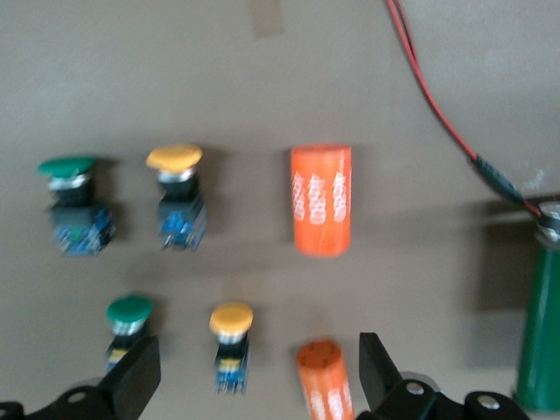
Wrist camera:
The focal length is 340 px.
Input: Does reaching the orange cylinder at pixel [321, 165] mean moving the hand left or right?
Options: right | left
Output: right
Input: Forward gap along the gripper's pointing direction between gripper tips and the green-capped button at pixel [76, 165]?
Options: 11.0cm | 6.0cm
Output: 11.0cm
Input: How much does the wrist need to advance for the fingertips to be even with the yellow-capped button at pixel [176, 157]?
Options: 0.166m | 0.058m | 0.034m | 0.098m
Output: 0.098m
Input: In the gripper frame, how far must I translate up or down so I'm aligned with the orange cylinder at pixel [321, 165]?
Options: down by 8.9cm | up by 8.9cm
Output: up by 8.9cm
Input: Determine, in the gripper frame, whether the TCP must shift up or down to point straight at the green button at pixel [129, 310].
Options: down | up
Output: down
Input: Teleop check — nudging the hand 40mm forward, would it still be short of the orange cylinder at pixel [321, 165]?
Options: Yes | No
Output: Yes
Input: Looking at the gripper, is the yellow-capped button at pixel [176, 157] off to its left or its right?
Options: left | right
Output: left
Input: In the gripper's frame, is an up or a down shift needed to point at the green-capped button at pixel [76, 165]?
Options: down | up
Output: up
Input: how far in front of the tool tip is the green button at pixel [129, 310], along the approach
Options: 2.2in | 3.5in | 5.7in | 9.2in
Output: 5.7in
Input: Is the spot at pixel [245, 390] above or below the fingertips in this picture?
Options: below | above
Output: below
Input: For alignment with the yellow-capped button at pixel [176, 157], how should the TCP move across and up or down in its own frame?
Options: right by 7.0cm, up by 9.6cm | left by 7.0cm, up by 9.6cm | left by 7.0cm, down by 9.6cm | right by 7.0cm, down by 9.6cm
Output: left by 7.0cm, up by 9.6cm
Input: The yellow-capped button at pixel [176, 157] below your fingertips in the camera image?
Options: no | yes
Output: no
